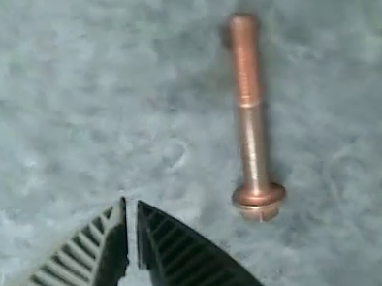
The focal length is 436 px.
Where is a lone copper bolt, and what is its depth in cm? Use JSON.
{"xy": [249, 117], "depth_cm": 15.0}
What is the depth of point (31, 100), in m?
0.148
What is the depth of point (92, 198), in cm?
16.6
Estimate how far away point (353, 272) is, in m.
0.185
